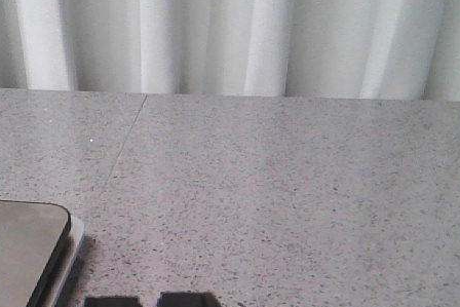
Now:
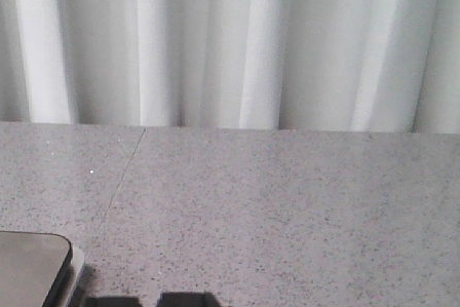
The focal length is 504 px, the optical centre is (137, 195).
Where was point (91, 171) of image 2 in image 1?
[91, 140]
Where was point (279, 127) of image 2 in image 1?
[286, 94]
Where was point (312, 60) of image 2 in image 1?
[322, 23]
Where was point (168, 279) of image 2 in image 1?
[171, 250]
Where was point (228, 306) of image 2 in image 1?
[233, 278]
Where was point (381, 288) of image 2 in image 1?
[392, 259]
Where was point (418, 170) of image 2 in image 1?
[430, 139]
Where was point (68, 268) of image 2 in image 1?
[67, 238]
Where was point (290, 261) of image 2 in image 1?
[297, 232]
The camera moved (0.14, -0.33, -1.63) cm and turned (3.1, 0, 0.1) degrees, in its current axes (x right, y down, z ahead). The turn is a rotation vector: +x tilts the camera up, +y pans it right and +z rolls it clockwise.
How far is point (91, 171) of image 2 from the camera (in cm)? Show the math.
In image 1: (91, 140)
Lens distortion: small
With the camera's turn undone = (91, 140) rotated by (-3.1, 0, -0.1) degrees = (91, 168)
Disparity in y = 168 - 171 = -3 px, too small to triangulate
Estimated depth ~ 56.0 cm
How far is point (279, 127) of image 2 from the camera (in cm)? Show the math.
In image 1: (286, 94)
Lens distortion: small
With the camera's turn undone = (286, 94) rotated by (-3.1, 0, -0.1) degrees = (284, 122)
Disparity in x = 284 - 279 = 5 px, too small to triangulate
Estimated depth ~ 66.2 cm
